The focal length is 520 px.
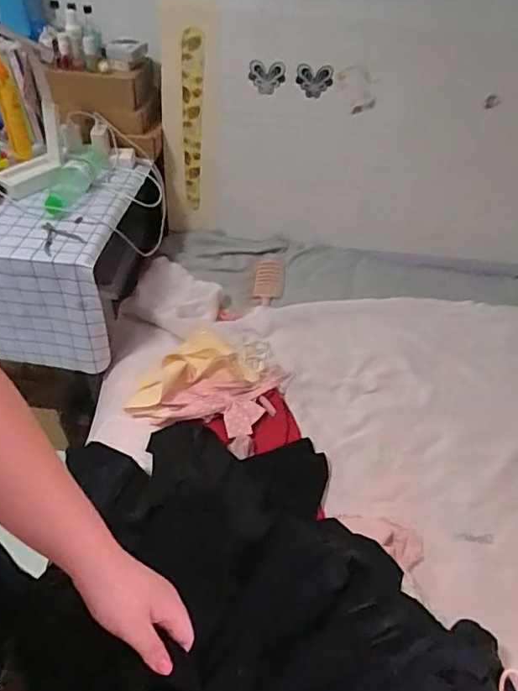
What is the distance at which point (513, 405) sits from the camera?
1043 millimetres

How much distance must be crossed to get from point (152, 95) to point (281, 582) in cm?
108.2

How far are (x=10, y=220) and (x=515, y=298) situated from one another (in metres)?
1.12

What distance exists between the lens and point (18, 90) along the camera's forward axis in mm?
1100

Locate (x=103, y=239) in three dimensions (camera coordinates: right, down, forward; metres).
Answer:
(-0.287, -0.196, 0.963)

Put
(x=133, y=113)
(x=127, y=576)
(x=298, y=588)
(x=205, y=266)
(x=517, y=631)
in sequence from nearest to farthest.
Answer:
(x=127, y=576) < (x=298, y=588) < (x=517, y=631) < (x=133, y=113) < (x=205, y=266)

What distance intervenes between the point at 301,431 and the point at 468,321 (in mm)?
492

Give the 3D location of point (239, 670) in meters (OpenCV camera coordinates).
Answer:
(-0.021, 0.349, 0.565)

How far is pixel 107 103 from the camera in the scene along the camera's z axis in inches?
43.80

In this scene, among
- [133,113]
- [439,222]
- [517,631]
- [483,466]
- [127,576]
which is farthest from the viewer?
[439,222]

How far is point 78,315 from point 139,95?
1.756 ft

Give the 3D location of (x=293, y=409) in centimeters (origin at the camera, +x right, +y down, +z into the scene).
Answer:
(6.7, 12.4, 101.3)

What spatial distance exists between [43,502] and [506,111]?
123.4 centimetres

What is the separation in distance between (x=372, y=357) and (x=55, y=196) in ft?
2.36

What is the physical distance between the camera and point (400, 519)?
0.87m

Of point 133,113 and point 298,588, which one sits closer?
point 298,588

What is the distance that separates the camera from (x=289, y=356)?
108.1 cm

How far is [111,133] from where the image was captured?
1.09 meters

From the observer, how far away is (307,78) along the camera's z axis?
1.11 m

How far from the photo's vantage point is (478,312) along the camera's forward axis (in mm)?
1188

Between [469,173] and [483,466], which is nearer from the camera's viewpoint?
[483,466]

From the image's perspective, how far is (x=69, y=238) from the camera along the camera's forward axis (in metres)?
0.94
